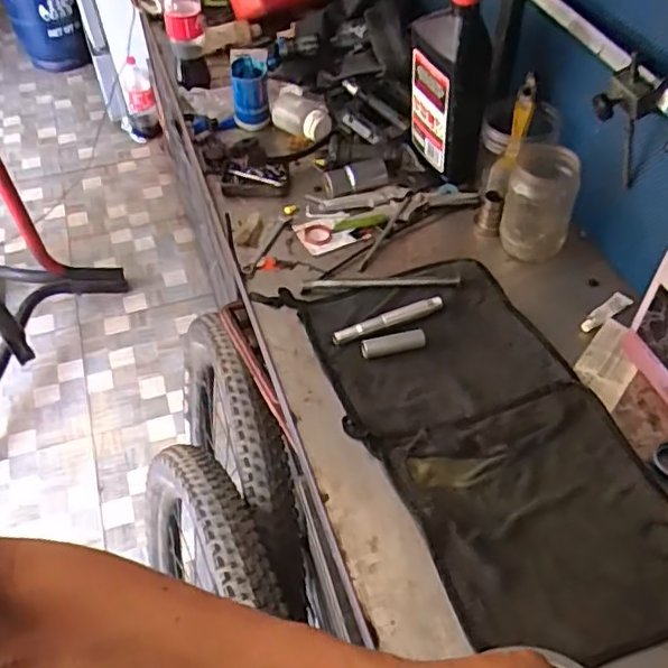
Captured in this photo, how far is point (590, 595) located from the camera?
515 millimetres

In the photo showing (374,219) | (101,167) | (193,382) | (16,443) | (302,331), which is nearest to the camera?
(302,331)

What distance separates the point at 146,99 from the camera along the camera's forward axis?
2.166 metres

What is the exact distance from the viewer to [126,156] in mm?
2241

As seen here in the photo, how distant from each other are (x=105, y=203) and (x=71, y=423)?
819 millimetres

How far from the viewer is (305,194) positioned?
83.3 cm

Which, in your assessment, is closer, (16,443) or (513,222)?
(513,222)

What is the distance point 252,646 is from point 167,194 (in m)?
1.960

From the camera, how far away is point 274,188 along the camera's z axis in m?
0.841

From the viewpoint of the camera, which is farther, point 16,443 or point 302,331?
point 16,443

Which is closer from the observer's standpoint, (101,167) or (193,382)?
(193,382)

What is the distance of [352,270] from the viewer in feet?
2.479

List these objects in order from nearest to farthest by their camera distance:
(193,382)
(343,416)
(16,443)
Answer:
(343,416)
(193,382)
(16,443)

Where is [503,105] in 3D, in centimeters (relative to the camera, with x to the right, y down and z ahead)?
(20.6, -27.7, 78.7)

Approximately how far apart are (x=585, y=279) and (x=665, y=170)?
13.8 cm

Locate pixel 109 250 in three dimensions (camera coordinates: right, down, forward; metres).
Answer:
(-0.702, -0.261, 2.024)

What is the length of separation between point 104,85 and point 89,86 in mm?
567

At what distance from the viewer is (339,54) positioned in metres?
0.964

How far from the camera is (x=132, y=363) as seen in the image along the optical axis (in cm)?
173.0

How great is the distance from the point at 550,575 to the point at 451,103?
0.510 meters

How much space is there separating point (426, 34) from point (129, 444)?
1.201 meters

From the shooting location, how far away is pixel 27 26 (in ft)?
7.844

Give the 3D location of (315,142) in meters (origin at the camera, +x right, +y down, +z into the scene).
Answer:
(-0.025, -0.263, 0.890)
